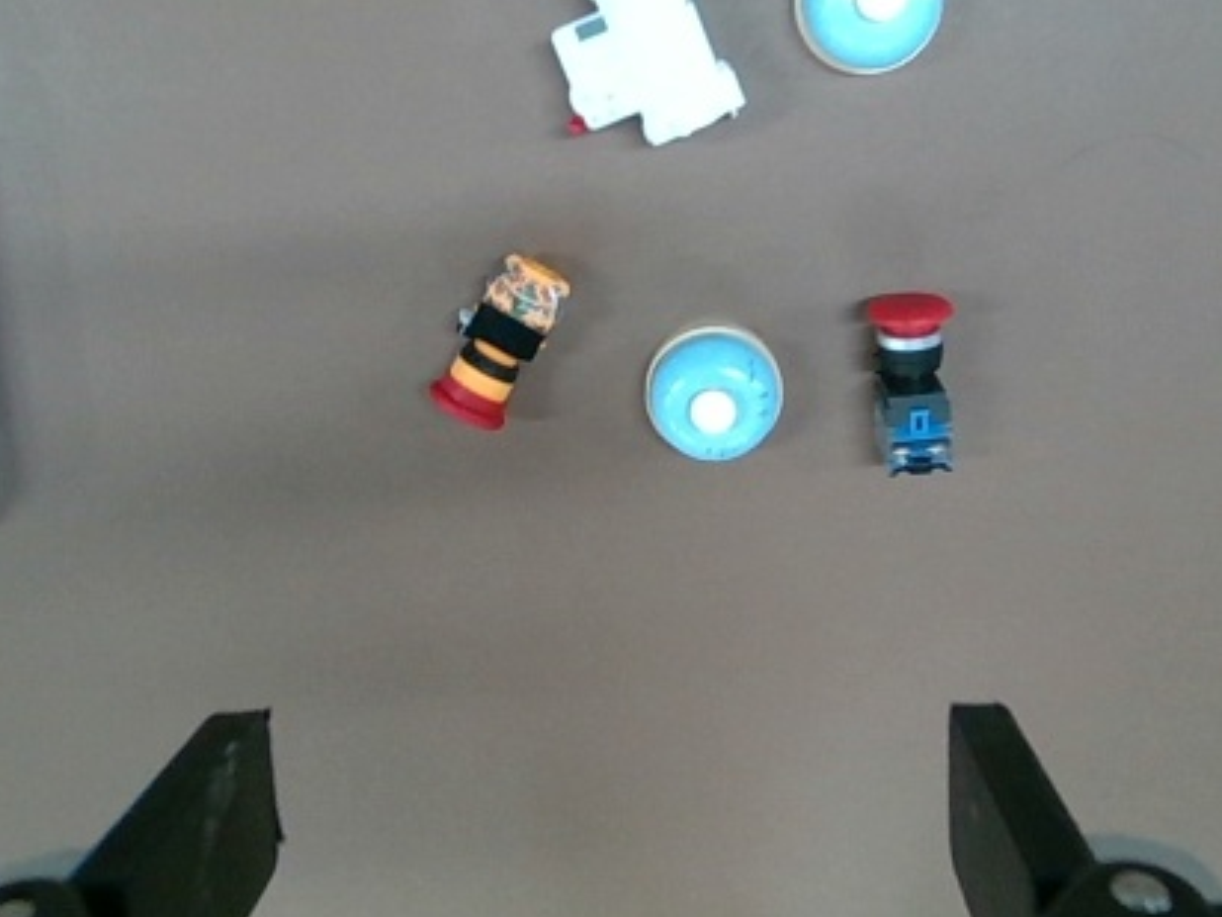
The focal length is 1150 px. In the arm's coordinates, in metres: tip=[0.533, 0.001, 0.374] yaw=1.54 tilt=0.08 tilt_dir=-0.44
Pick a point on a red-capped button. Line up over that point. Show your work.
Red-capped button: pixel (912, 313)
Where the gripper would land: (680, 283)
Gap right in the image ≈ 0.103 m
Gap up in the image ≈ -0.009 m
Image right, in the arm's axes = (cos(yaw), sin(yaw)) = (cos(1.54), sin(1.54)) = (0.031, 1.000)
Image up, in the arm's axes = (-sin(yaw), cos(yaw)) = (-1.000, 0.031)
Move = gap right × image right + gap up × image up = 0.103 × (0.031, 1.000) + (-0.009) × (-1.000, 0.031) = (0.012, 0.103) m
New position = tip + move = (0.533, 0.001) + (0.012, 0.103) = (0.545, 0.104) m
Length of the move = √(0.012² + 0.103²) = 0.104 m
Already lined up (within 0.02 m)? 0.104 ≥ 0.02, so no
